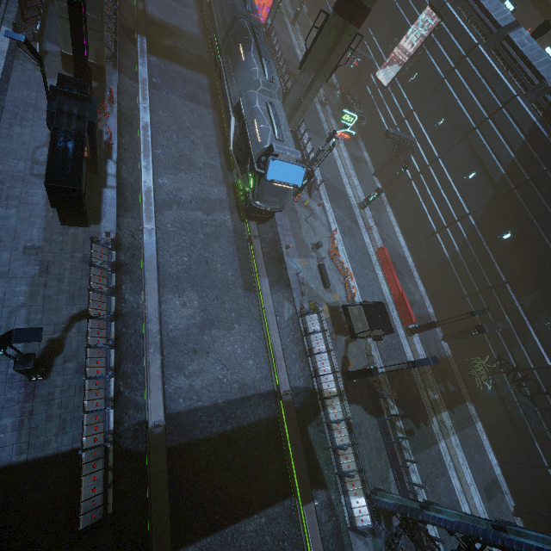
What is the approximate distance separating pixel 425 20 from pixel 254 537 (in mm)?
40828

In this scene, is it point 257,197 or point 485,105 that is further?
point 485,105

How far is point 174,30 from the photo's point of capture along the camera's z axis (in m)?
25.5

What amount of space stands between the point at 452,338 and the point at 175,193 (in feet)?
79.8

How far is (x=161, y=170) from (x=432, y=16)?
92.5ft

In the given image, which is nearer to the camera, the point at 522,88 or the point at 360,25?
the point at 360,25

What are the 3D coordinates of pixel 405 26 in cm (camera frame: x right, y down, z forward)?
(1288, -2478, 2739)

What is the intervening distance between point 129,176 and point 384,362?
20.6 m

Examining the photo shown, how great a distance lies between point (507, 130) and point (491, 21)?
31.0ft

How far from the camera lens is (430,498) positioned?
53.9 ft

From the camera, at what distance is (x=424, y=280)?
25609mm

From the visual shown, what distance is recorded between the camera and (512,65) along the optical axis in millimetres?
20281

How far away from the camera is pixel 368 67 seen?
30.9 m

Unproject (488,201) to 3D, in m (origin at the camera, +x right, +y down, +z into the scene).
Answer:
(16.46, -5.69, 21.28)

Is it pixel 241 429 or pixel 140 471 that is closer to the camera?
pixel 140 471

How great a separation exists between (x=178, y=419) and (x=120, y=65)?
23.5 metres

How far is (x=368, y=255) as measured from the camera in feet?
77.2

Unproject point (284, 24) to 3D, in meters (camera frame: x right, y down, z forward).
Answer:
(1.16, -32.20, 35.34)

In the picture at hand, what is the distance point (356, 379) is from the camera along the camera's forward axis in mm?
16125

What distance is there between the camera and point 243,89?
18.8 metres

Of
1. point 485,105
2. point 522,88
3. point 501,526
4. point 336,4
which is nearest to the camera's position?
point 501,526

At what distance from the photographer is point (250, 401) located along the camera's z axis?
14914 millimetres

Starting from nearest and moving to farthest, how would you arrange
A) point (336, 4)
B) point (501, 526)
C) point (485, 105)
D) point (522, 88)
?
point (501, 526)
point (336, 4)
point (522, 88)
point (485, 105)
